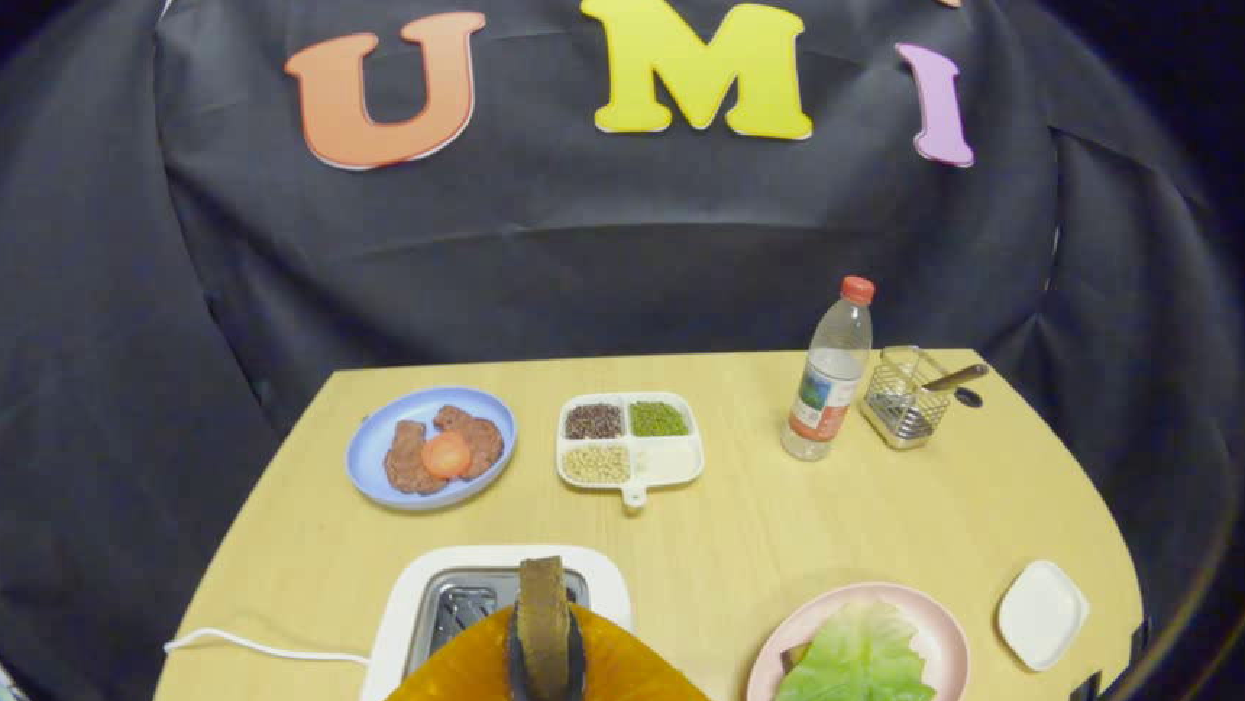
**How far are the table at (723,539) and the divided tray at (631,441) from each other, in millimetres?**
around 160 millimetres

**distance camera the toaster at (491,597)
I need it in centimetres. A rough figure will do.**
around 21 centimetres

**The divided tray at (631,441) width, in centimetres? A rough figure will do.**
around 16 centimetres

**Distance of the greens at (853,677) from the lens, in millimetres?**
around 236 millimetres

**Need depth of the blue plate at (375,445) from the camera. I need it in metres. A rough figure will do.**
around 0.53 metres

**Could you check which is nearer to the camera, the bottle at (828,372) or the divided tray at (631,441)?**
the bottle

